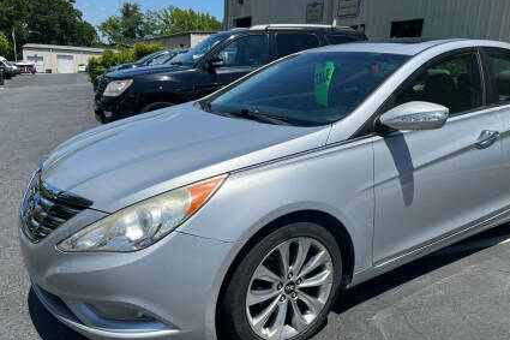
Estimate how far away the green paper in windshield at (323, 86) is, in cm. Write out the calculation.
Edges: (327, 60), (319, 105)
Actual size ≈ 29.9 cm
Size in the image = √((327 − 319)² + (105 − 60)²) = 46 px
Focal length ≈ 460 px
Depth = focal length × actual size ÷ size in the image = 460 × 29.9 ÷ 46 = 299.0 cm
